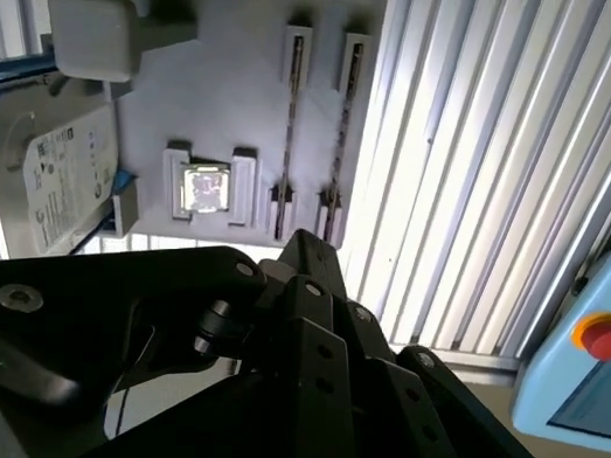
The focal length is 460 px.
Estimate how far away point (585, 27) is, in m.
0.292
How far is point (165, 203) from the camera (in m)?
0.348
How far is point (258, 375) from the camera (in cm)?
9.1
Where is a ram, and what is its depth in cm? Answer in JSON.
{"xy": [289, 137], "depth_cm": 32.2}
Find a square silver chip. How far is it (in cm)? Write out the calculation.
Location: (205, 189)
Edge pixels: (205, 162), (205, 213)
Apparent span = 213 - 162 = 51 px
True span: about 3.7 cm
Distance from the camera = focal length * true span / apparent span = 460 * 3.7 / 51 = 33.4 cm
